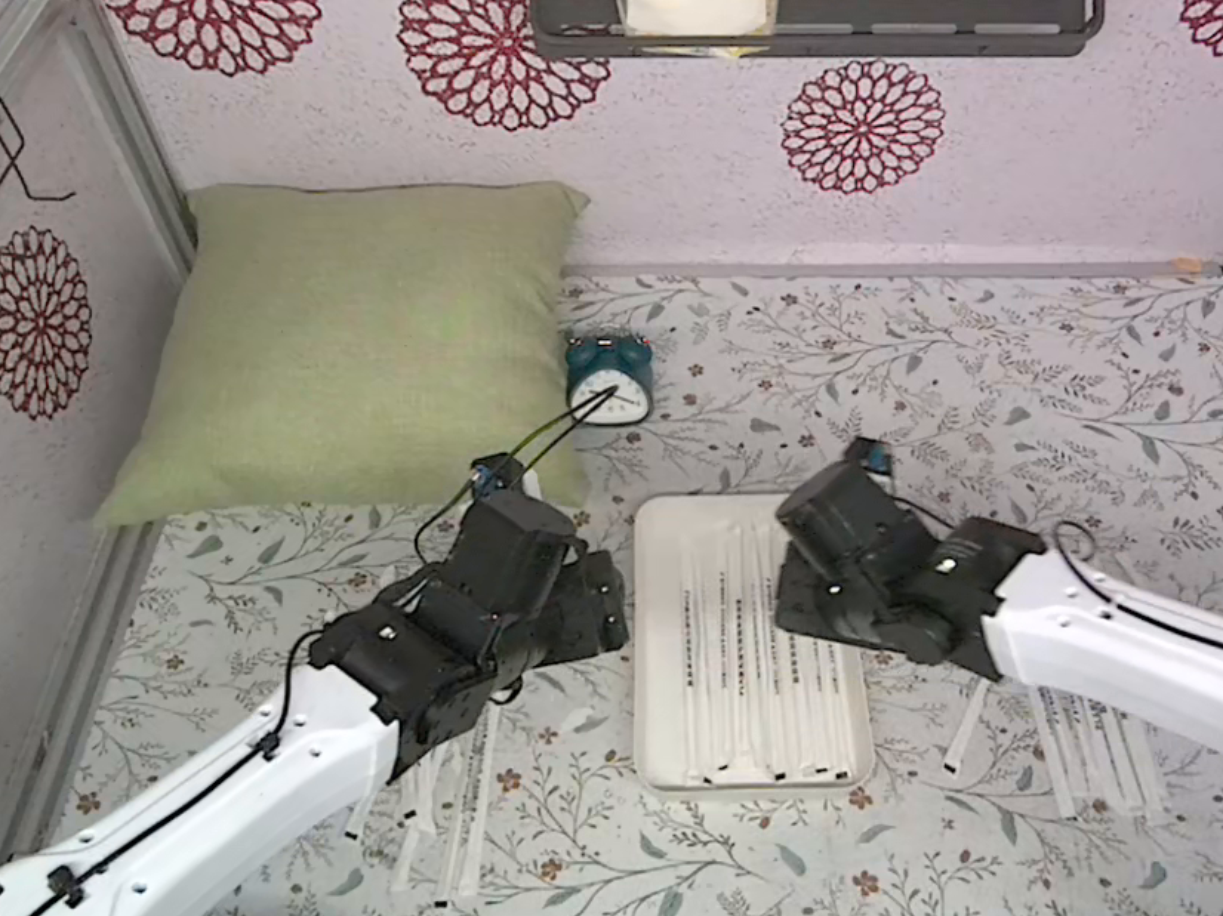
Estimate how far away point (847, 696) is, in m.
0.918
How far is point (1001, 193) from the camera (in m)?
1.229
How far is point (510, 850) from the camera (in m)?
0.847
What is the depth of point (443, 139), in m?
1.155
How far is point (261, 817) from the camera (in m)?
0.500
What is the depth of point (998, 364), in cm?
115.7
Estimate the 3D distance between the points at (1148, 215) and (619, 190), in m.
0.594
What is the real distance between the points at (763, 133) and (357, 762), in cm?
80.3
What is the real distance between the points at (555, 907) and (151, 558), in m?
0.502
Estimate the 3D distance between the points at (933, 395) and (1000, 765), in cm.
38.1
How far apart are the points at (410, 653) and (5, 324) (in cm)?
58.0
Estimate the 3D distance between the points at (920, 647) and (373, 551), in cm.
57.5
